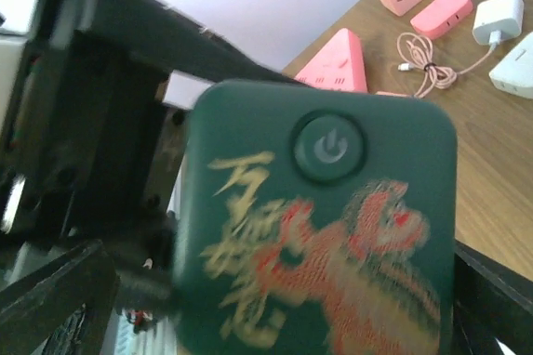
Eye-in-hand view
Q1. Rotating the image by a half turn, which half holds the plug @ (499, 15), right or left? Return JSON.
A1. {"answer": "left"}

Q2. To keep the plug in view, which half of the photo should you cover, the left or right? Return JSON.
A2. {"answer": "left"}

